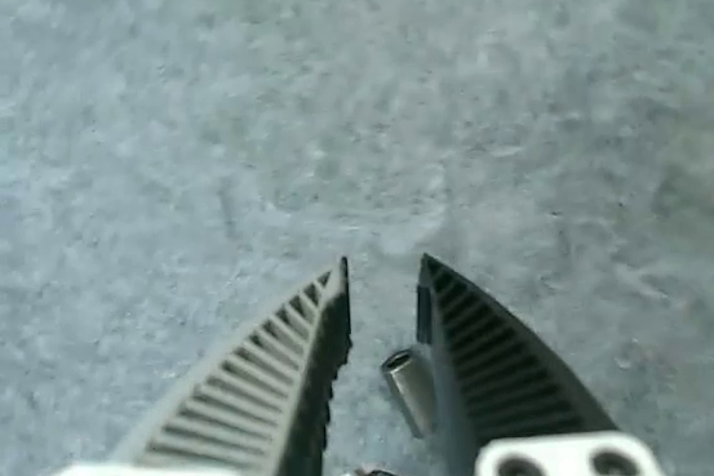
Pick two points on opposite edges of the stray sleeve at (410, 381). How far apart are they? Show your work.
Actual size ≈ 4.1 cm
Edges: (400, 349), (427, 437)
Size in the image = √((427 − 400)² + (437 − 349)²) = 92 px
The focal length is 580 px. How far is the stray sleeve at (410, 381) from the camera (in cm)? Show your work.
Depth = focal length × actual size ÷ size in the image = 580 × 4.1 ÷ 92 = 25.8 cm
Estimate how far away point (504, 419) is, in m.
0.086
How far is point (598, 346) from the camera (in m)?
0.250
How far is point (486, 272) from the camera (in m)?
0.244
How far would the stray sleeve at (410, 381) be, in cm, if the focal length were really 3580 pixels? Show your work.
Depth = focal length × actual size ÷ size in the image = 3580 × 4.1 ÷ 92 = 159.5 cm
